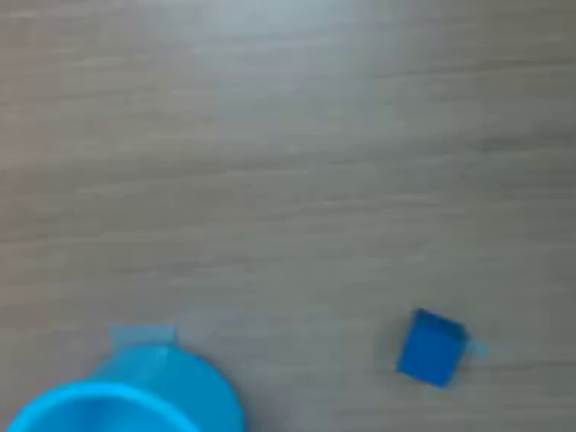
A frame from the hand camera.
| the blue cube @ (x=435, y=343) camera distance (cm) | 43 |
